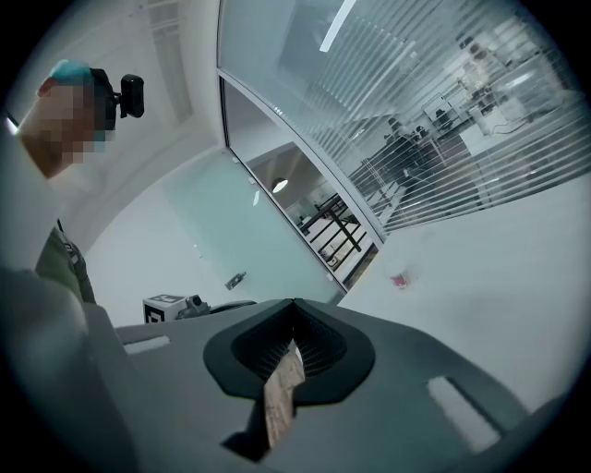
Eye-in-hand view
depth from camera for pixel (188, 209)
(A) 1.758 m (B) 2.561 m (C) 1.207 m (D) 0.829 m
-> C
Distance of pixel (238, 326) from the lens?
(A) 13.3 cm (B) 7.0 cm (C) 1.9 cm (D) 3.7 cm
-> B
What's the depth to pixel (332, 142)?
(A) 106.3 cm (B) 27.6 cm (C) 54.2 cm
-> C
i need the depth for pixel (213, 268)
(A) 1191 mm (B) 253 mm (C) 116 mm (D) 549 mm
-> A
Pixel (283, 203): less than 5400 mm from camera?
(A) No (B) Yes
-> B
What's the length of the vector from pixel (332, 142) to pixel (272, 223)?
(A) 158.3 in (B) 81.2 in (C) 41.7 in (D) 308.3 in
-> C
